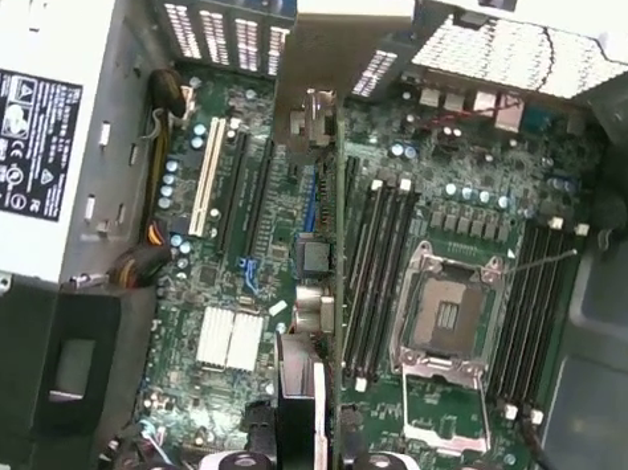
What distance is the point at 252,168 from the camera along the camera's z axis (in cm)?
38.8

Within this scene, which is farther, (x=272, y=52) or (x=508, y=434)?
(x=508, y=434)

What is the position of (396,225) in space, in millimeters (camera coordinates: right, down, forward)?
(61, -6, 397)

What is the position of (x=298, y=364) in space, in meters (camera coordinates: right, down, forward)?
(-0.004, 0.033, 0.132)

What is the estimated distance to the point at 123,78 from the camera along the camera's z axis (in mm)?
277

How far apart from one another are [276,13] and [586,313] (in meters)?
0.30

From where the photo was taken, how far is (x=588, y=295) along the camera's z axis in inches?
15.70

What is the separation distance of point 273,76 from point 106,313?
0.694 feet

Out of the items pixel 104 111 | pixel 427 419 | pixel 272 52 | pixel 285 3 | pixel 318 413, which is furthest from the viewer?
pixel 427 419

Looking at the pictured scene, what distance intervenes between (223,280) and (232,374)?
7.1 centimetres

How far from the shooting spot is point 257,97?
0.39 metres

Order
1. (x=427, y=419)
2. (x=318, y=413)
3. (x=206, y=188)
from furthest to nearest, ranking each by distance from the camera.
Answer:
(x=427, y=419)
(x=206, y=188)
(x=318, y=413)

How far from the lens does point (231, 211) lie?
37.8 centimetres

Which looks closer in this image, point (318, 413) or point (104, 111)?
point (318, 413)

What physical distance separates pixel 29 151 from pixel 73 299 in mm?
72

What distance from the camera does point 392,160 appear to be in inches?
15.72

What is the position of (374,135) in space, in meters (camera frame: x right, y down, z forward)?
(0.044, -0.073, 0.399)

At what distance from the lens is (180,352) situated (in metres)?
0.38

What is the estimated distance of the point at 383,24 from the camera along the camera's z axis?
105 millimetres

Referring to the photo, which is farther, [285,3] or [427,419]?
[427,419]

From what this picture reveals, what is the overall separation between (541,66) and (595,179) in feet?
0.41

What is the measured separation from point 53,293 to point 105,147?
8.2cm

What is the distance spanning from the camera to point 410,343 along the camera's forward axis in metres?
0.40
